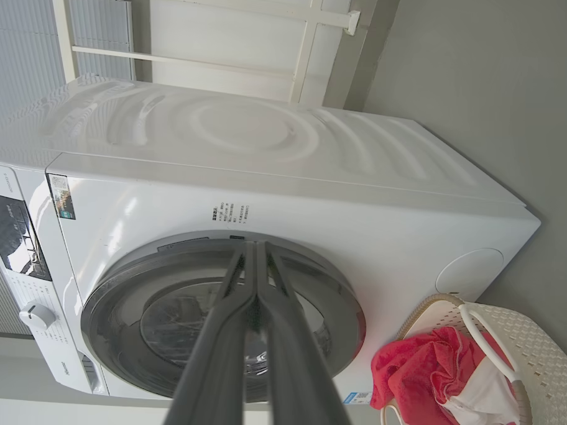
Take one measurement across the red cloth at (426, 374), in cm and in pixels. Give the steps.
True size ≈ 15.6 cm
Endpoints: (375, 354), (462, 388)
Size in the image = √((462 - 375)² + (388 - 354)²) = 93 px
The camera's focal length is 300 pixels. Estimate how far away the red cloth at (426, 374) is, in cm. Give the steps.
Depth = focal length × true size / size in the image = 300 × 15.6 / 93 = 50.3 cm
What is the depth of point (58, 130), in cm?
47.7
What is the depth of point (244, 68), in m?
1.217
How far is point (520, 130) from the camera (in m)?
0.513
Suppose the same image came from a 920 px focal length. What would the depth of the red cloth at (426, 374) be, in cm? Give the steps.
Depth = focal length × true size / size in the image = 920 × 15.6 / 93 = 154.3 cm
